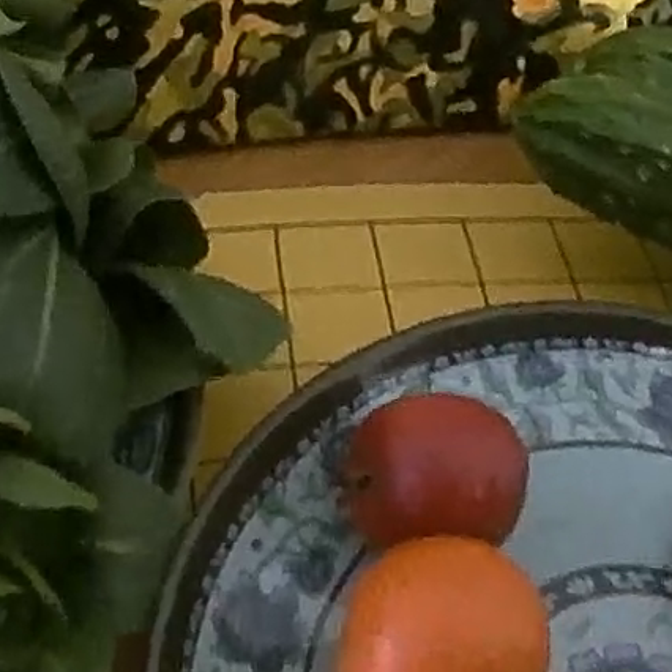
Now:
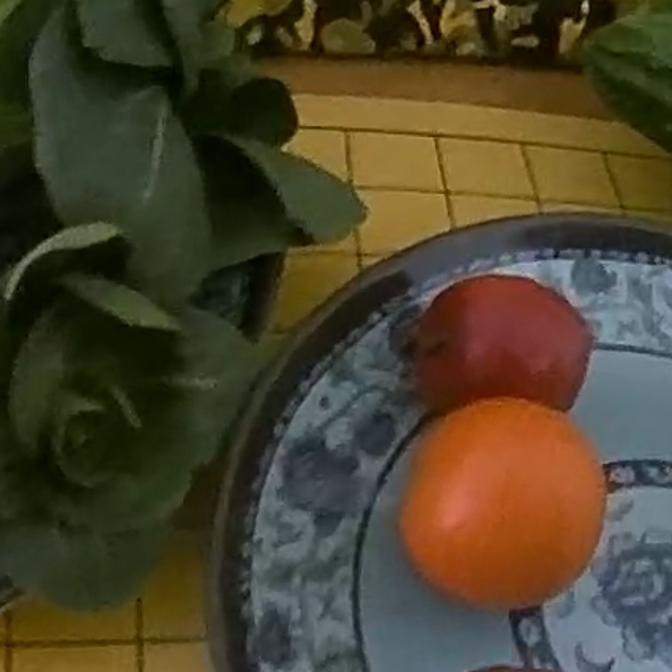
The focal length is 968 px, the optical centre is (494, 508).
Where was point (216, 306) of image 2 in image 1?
[136, 452]
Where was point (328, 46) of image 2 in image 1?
[255, 135]
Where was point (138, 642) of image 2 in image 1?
out of view
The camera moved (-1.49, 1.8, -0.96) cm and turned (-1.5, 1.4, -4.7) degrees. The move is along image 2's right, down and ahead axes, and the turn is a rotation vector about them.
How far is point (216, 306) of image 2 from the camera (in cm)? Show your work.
Same point in image 1: (136, 452)
Lens distortion: too large to triangulate
Depth by eye ≈ 17.0 cm
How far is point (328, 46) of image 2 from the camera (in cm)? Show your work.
Same point in image 1: (255, 135)
Lens distortion: too large to triangulate
Depth by eye ≈ 24.7 cm
